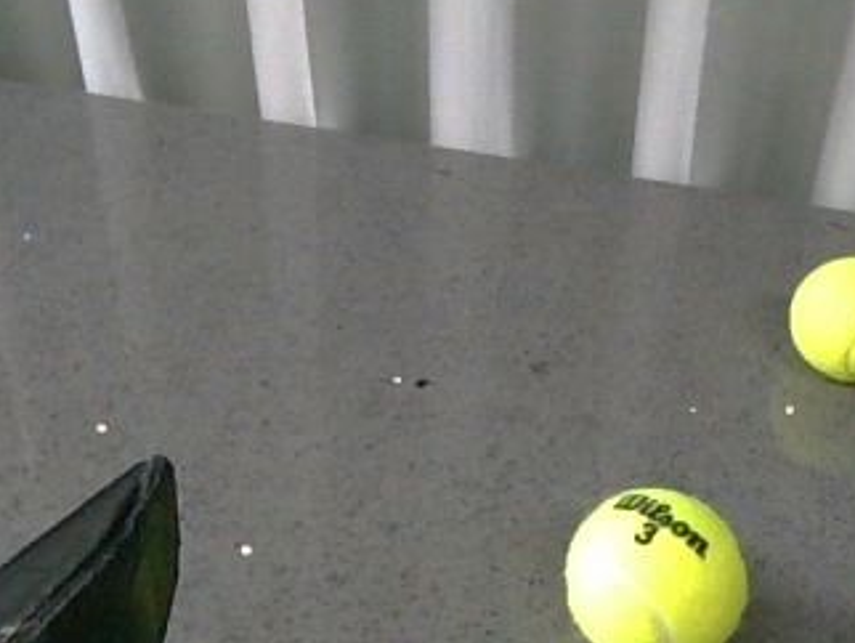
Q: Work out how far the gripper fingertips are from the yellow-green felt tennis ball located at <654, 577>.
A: Approx. 290 millimeters.
